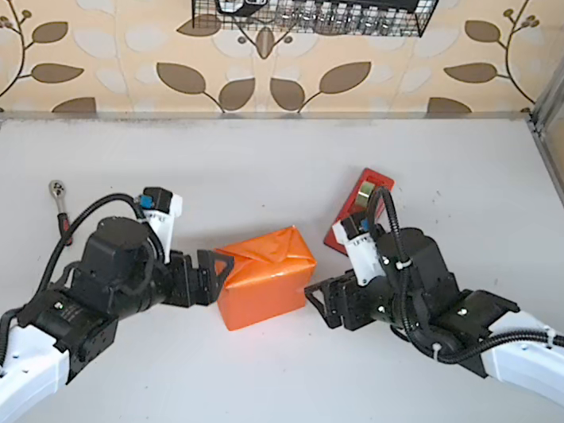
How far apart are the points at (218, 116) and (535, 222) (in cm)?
64.9
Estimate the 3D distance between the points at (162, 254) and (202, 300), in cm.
7.7
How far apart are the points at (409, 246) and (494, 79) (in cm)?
69.1
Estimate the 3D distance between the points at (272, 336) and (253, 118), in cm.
50.3
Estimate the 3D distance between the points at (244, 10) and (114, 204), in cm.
36.3
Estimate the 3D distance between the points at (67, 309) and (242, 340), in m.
0.395
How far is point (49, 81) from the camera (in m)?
1.209
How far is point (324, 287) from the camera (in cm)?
76.4
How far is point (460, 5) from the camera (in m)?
1.056
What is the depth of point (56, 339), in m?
0.563
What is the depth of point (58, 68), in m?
1.178
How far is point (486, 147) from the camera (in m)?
1.185
